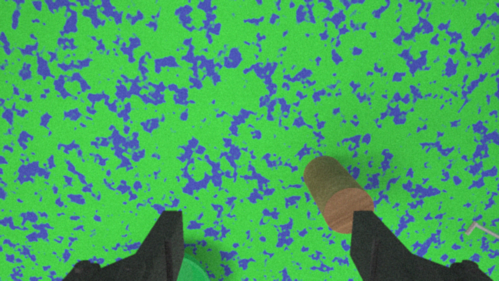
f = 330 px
TCP delta to pixel column 241, row 25 ... Left by 1.3 cm / up by 9.8 cm / forward by 15.5 cm
closer to fingertips, the cylinder vs the hex key ... The cylinder
approach-axis distance from the jaw tips to pixel column 23, row 151 ... 14.9 cm
tool tip to pixel column 0, row 172 along axis ... 14.8 cm
pixel column 23, row 151 L/R of the jaws ... Left
pixel column 0, row 172 left or right of hand ... Left
